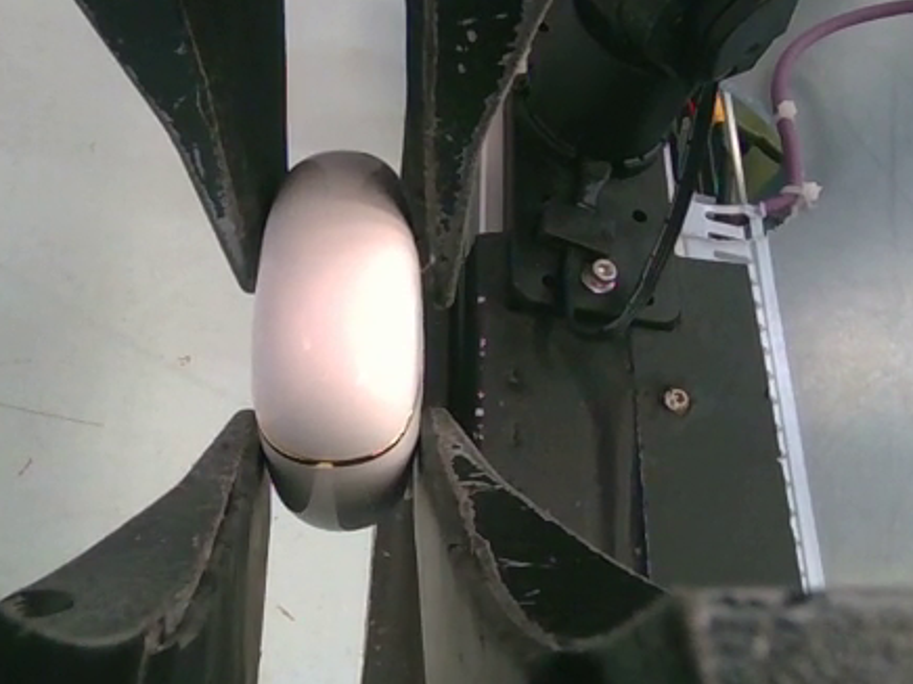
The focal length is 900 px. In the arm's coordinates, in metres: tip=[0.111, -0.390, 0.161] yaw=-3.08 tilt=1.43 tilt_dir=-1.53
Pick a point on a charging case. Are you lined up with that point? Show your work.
Charging case: at (338, 337)
Spot straight below the gripper: (347, 424)
Offset right in the picture ≈ -0.007 m
Offset up in the picture ≈ -0.006 m, ignoring height (the point only appears above the landing spot because of the viewpoint)
Picture right, in the arm's axes = (cos(yaw), sin(yaw)) = (cos(-3.08), sin(-3.08)) = (-0.998, -0.062)
Picture up, in the arm's axes = (-sin(yaw), cos(yaw)) = (0.062, -0.998)
Move = offset right × picture right + offset up × picture up = -0.007 × (-0.998, -0.062) + (-0.006) × (0.062, -0.998) = (0.007, 0.006) m
Target = tip + move = (0.111, -0.390) + (0.007, 0.006) = (0.118, -0.384) m
Length of the move = √(0.007² + 0.006²) = 0.009 m
Lined up (within 0.02 m)? 0.009 < 0.02, so yes
